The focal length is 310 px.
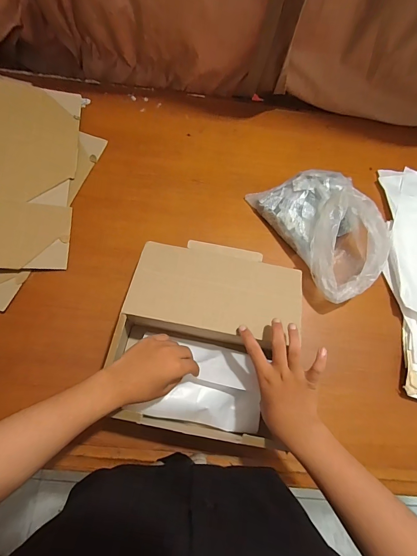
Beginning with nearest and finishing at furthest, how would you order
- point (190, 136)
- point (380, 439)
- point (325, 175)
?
1. point (380, 439)
2. point (325, 175)
3. point (190, 136)

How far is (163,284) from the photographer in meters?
0.487

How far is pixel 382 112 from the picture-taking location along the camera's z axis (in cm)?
72.4

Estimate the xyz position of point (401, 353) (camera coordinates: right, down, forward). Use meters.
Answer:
(0.344, 0.134, 0.556)

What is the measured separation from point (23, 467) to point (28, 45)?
906 mm

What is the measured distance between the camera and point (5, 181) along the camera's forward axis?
1.928 ft

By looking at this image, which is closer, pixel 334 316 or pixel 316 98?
pixel 334 316

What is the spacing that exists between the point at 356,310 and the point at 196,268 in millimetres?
323

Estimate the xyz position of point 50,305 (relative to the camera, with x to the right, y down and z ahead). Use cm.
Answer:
(-27.3, 4.8, 54.3)

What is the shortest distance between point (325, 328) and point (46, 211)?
1.873 feet

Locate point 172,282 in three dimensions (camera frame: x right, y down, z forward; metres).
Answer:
(-0.058, 0.007, 0.494)

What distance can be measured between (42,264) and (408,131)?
2.851ft

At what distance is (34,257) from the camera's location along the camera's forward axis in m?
0.566

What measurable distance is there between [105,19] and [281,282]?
624 millimetres

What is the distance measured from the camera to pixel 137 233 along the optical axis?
611mm

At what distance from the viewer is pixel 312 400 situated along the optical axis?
1.293ft

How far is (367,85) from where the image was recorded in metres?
0.680

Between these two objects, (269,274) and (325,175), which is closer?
(269,274)

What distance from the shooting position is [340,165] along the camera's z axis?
70.9cm

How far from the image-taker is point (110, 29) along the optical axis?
0.642 meters

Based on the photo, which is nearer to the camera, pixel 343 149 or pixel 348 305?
pixel 348 305

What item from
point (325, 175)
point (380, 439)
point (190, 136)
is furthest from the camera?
point (190, 136)

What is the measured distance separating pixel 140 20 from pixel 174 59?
3.71 inches
